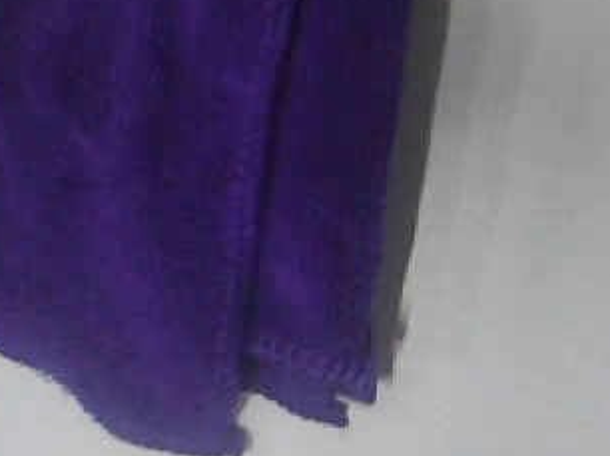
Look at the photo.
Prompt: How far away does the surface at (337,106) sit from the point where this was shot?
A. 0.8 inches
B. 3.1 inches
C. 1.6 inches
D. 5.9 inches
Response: D

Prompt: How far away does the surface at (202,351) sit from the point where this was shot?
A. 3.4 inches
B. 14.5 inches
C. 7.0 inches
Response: C

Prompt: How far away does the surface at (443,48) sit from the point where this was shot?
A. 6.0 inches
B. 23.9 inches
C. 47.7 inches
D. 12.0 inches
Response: A

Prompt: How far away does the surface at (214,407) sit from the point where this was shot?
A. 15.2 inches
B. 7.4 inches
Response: B

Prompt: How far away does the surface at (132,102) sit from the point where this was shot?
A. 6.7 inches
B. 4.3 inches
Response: A

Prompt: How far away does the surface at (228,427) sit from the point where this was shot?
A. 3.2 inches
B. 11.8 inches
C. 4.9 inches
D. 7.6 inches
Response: D

